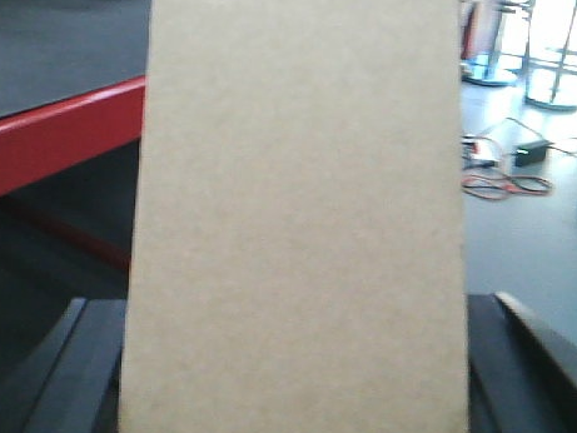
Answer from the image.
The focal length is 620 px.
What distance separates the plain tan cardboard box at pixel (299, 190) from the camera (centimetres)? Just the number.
8.5
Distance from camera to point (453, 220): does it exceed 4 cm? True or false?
true
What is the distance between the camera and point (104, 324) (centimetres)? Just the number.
9.6
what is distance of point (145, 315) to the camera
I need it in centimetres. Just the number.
8.5
